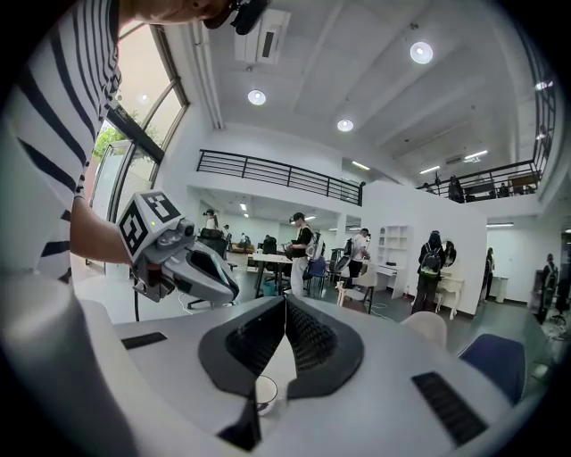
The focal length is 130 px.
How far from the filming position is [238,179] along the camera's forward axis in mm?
3898

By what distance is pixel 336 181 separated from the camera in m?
4.85

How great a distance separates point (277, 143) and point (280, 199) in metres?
2.14

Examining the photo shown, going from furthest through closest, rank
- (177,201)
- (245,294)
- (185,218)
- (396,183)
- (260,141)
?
1. (396,183)
2. (260,141)
3. (177,201)
4. (245,294)
5. (185,218)

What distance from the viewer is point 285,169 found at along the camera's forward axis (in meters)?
4.36

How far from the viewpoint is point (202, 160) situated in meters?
3.71

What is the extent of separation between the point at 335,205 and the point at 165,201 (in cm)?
488.8

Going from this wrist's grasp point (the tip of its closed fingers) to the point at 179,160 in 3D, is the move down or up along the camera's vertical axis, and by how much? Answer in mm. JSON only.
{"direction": "up", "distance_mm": 1874}

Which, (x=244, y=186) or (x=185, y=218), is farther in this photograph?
(x=244, y=186)

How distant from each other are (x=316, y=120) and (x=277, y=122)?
1.56 m

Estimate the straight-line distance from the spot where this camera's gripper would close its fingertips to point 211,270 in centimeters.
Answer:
14.4

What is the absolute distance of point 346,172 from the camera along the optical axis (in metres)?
6.43

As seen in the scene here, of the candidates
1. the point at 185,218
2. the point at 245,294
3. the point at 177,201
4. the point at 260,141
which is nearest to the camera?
the point at 185,218

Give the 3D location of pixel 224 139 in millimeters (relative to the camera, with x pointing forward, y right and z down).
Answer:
(3915, -2156, -3089)

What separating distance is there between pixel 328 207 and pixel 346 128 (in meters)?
2.72

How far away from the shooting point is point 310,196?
441.4cm

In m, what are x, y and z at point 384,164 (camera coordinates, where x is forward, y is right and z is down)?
(5.303, 4.669, -3.102)

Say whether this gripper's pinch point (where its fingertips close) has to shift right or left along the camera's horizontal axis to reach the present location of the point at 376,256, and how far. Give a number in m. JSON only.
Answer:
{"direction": "right", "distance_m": 2.871}

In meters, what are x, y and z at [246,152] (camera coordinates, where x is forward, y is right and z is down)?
(4.087, -1.353, -2.593)

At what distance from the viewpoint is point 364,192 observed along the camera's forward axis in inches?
188.19

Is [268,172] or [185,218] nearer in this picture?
[185,218]

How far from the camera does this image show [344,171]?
6.41 m

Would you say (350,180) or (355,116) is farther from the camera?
(350,180)

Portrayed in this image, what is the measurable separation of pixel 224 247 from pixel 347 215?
4.32 m

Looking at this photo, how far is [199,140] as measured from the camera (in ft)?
11.09

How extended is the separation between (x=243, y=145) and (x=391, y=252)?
575.9 centimetres

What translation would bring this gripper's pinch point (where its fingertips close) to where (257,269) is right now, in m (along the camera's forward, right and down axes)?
(4.334, -0.998, 1.311)
